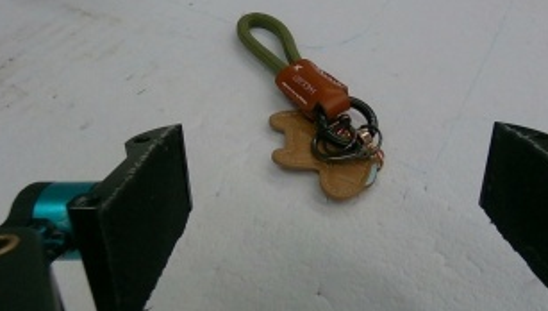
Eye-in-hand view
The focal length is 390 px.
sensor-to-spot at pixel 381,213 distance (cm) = 15.0
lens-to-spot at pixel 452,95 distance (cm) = 19.1
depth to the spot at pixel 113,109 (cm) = 19.8
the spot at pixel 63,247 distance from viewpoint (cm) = 7.9
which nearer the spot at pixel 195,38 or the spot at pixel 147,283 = spot at pixel 147,283
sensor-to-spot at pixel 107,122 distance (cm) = 19.3
